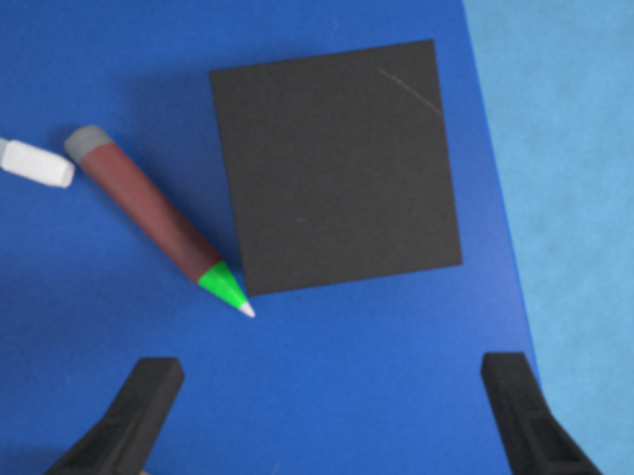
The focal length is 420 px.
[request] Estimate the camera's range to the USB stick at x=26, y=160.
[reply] 19.9 cm
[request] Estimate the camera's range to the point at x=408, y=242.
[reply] 14.4 cm
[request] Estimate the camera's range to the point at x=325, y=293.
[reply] 19.8 cm
